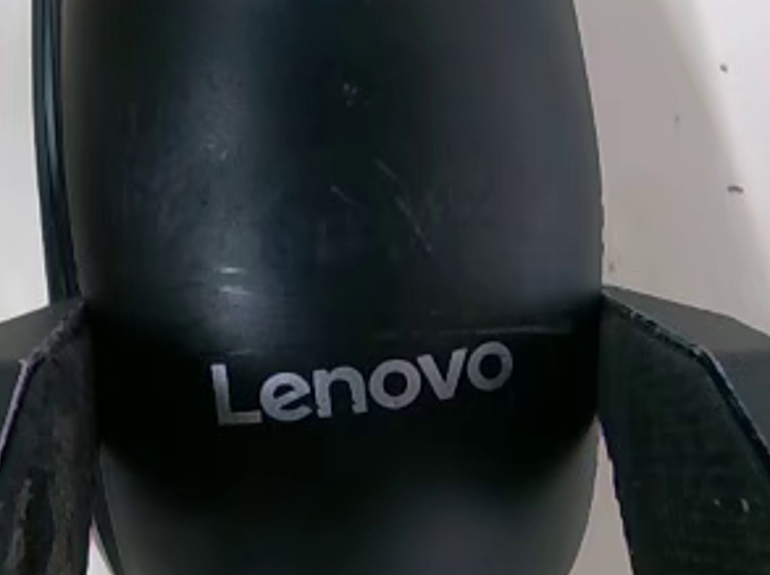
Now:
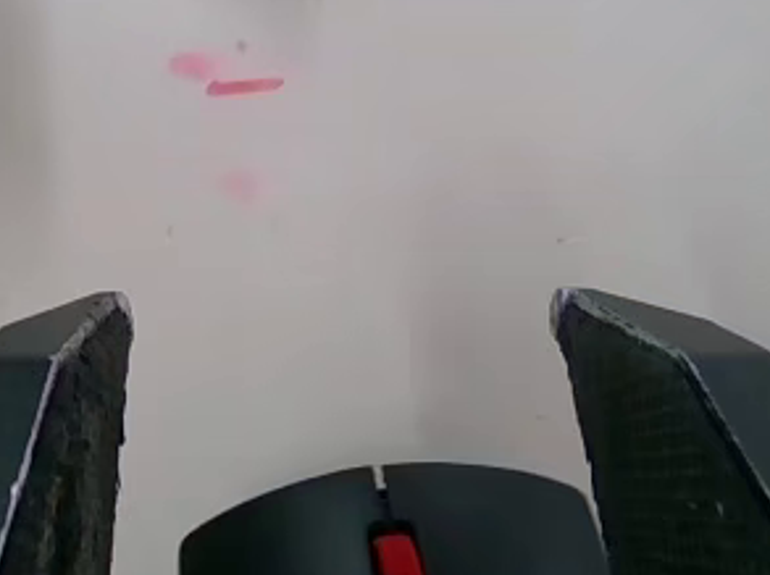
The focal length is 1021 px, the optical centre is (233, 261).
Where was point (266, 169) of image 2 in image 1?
out of view
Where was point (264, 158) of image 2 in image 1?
out of view
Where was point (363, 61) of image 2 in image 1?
out of view
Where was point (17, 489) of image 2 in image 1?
on the gripper
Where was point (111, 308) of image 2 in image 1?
on the gripper
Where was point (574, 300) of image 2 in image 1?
on the gripper
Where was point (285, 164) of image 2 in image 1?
out of view
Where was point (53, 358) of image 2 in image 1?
on the gripper
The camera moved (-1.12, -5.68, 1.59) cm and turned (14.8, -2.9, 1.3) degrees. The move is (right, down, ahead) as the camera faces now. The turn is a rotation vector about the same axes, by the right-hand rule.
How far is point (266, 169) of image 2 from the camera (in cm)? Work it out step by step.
Match in image 1: out of view, so can't triangulate
Estimated depth ≈ 18.6 cm
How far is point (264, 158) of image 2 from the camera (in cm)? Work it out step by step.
Match in image 1: out of view, so can't triangulate
Estimated depth ≈ 18.7 cm
